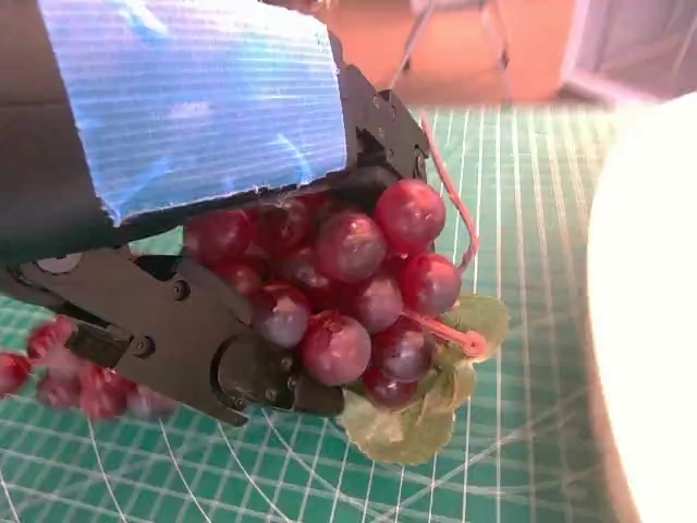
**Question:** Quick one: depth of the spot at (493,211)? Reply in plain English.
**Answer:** Somewhere near 22.3 cm.

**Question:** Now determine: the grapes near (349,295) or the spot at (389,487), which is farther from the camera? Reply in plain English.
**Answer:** the spot at (389,487)

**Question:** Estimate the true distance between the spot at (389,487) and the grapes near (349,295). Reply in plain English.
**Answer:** Approximately 6.8 cm.

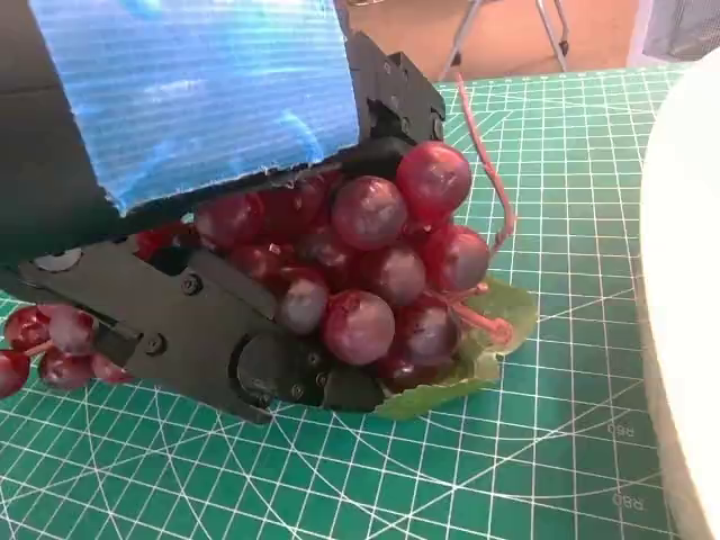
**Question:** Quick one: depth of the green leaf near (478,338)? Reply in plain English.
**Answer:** Somewhere near 12.7 cm.

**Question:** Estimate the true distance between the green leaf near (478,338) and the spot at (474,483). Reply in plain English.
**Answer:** Approximately 3.8 cm.

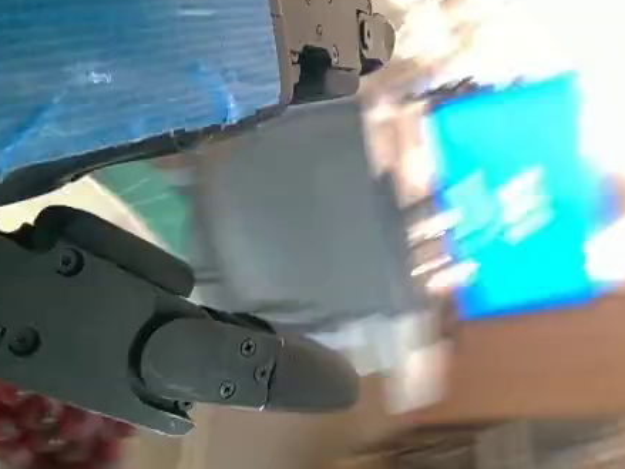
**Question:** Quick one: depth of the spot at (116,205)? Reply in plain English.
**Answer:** Somewhere near 34.1 cm.

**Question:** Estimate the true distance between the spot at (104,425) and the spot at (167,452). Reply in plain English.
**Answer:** Approximately 8.7 cm.

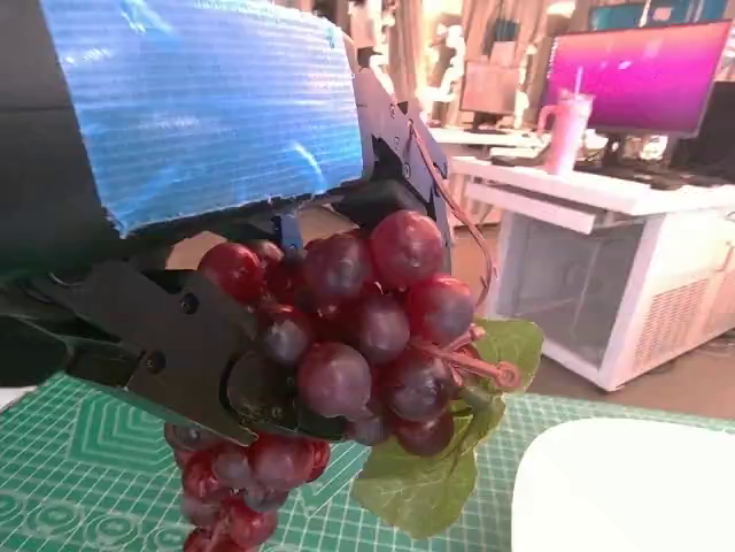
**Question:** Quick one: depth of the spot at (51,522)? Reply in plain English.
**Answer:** Somewhere near 23.3 cm.

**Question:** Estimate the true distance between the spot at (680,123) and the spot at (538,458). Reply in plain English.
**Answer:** Approximately 177.3 cm.

